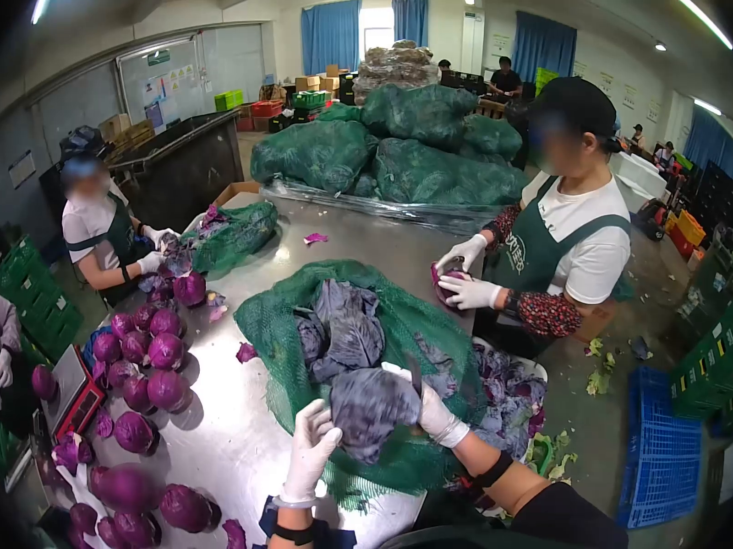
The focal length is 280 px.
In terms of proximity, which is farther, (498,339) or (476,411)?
(498,339)

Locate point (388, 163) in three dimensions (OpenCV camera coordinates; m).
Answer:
(0.096, -0.495, 1.182)

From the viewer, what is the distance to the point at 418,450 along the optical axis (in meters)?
0.520

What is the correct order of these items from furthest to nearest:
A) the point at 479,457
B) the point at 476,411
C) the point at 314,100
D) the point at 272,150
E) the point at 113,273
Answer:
the point at 314,100, the point at 272,150, the point at 113,273, the point at 476,411, the point at 479,457

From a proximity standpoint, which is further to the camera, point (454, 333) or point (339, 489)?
point (454, 333)

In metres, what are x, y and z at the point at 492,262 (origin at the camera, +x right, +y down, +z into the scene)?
(0.477, -0.043, 0.992)

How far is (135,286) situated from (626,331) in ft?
10.309

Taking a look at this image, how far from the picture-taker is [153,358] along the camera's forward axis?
57.8 centimetres

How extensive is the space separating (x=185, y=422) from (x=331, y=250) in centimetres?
80.6

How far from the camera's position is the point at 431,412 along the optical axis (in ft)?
1.221

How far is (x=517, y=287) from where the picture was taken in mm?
710

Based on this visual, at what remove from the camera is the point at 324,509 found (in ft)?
1.424

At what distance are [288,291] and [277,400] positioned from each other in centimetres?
27.5

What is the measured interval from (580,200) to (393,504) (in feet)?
2.649

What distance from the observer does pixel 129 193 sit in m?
1.555

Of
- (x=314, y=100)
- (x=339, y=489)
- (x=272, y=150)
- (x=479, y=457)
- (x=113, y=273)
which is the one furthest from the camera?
(x=314, y=100)

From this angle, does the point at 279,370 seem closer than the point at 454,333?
Yes

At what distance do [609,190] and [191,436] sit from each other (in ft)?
3.939

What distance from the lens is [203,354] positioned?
2.323ft

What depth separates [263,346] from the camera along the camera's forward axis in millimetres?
635

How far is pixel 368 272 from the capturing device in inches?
35.47

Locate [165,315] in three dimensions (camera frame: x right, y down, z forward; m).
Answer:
(-0.603, 0.126, 0.682)

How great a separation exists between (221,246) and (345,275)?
525mm
